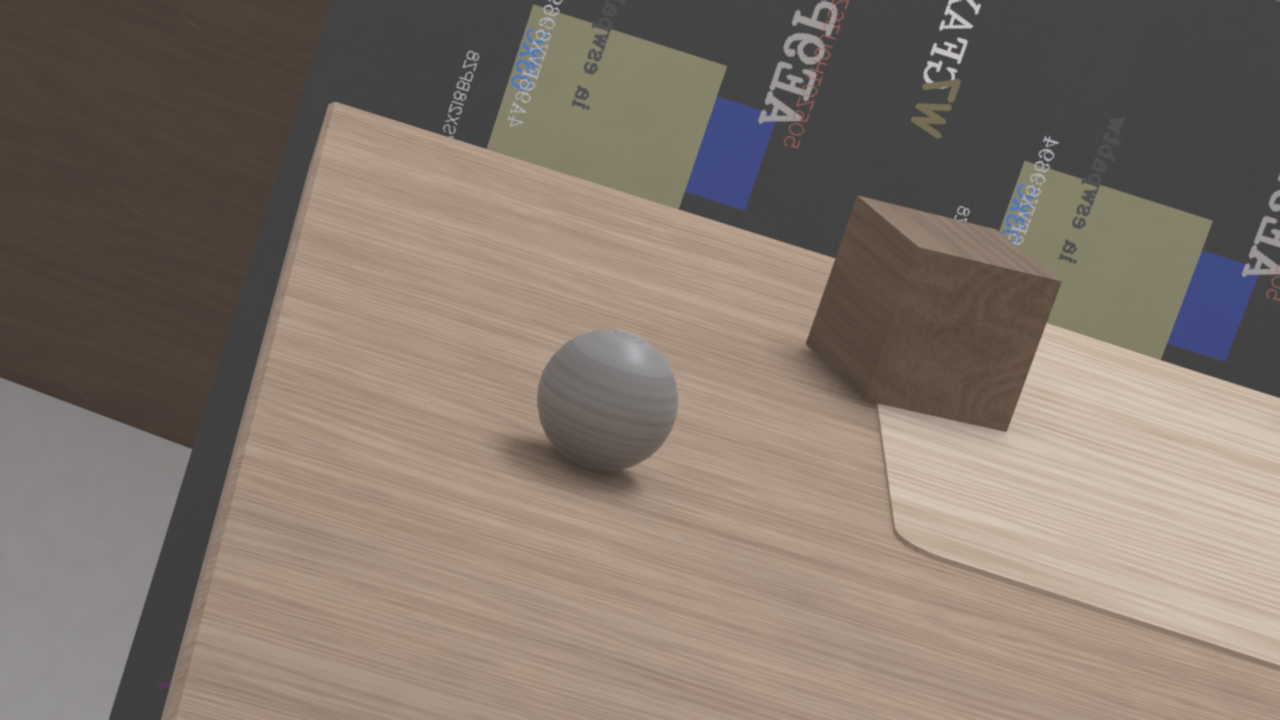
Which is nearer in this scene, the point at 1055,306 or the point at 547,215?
the point at 547,215

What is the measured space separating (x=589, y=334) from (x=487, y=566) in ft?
0.397

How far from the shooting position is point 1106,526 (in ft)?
3.912

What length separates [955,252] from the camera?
48.89 inches

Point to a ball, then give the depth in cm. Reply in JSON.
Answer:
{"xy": [607, 400], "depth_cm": 105.5}

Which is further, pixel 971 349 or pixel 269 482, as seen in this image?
pixel 971 349

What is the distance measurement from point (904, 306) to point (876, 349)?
1.8 centimetres

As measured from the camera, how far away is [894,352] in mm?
1242

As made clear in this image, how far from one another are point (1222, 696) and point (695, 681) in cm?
19.9

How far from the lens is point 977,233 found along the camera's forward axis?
1284 millimetres

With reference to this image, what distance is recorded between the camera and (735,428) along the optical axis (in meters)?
1.168

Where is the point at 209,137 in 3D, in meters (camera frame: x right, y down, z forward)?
(-0.438, -0.226, 3.884)

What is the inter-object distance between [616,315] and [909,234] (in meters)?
0.099

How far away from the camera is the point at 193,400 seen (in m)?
3.944

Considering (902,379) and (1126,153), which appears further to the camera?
(1126,153)

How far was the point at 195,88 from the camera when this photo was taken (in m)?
3.877

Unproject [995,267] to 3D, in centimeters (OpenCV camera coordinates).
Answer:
(11.6, -3.0, 124.3)

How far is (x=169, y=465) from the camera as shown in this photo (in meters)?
3.882
